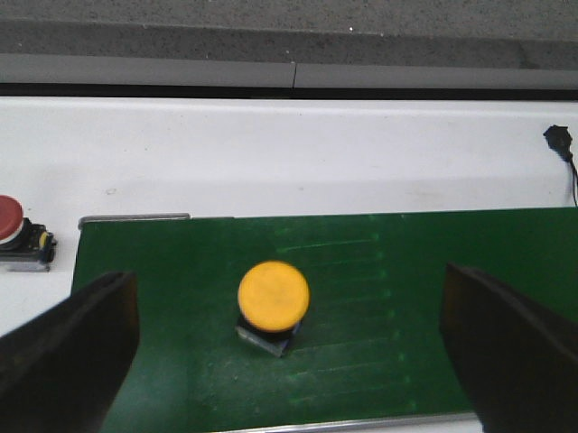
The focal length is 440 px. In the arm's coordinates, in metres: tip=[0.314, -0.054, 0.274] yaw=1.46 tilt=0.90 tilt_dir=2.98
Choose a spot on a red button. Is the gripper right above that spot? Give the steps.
Red button: at (11, 209)
Where the gripper would land: (257, 407)
Offset right in the image ≈ -0.183 m
Offset up in the image ≈ 0.123 m
Image right, in the arm's axes = (cos(yaw), sin(yaw)) = (cos(1.46), sin(1.46)) = (0.111, 0.994)
Image up, in the arm's axes = (-sin(yaw), cos(yaw)) = (-0.994, 0.111)
Move = offset right · image right + offset up · image up = -0.183 · (0.111, 0.994) + 0.123 · (-0.994, 0.111) = (-0.143, -0.168) m
Goal = tip + move = (0.314, -0.054) + (-0.143, -0.168) = (0.171, -0.222) m
Distance to move = √((-0.143)² + (-0.168)²) = 0.221 m
Lined up (within 0.02 m)? 0.221 ≥ 0.02, so no
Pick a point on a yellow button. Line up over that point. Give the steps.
Yellow button: at (274, 289)
Where the gripper would land: (257, 407)
Offset right in the image ≈ 0.004 m
Offset up in the image ≈ 0.056 m
Image right, in the arm's axes = (cos(yaw), sin(yaw)) = (cos(1.46), sin(1.46)) = (0.111, 0.994)
Image up, in the arm's axes = (-sin(yaw), cos(yaw)) = (-0.994, 0.111)
Move = offset right · image right + offset up · image up = 0.004 · (0.111, 0.994) + 0.056 · (-0.994, 0.111) = (-0.055, 0.010) m
Goal = tip + move = (0.314, -0.054) + (-0.055, 0.010) = (0.259, -0.044) m
Distance to move = √((-0.055)² + 0.010²) = 0.056 m
Lined up before the move (within 0.02 m)? 0.056 ≥ 0.02, so no
